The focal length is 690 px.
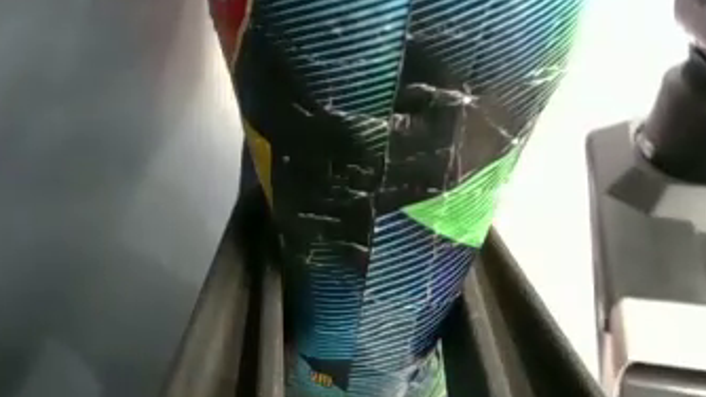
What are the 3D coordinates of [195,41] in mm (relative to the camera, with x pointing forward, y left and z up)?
(370, 84, 83)

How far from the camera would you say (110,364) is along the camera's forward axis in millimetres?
217

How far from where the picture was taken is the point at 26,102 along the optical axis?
12.27 inches

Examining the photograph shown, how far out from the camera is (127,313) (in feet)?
0.76

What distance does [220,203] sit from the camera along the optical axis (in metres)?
0.28

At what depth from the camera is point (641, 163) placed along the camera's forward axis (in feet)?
1.83

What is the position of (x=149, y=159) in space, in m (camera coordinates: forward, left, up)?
(0.296, 0.088, 0.016)

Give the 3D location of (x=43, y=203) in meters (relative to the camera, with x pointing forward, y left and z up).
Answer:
(0.267, 0.122, -0.002)

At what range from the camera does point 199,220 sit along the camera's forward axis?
0.27 m

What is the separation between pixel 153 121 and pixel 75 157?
0.136 ft

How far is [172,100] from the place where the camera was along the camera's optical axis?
0.33 metres

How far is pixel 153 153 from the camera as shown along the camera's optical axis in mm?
300

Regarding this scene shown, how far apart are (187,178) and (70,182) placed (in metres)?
0.05

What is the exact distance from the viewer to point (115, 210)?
0.27 meters
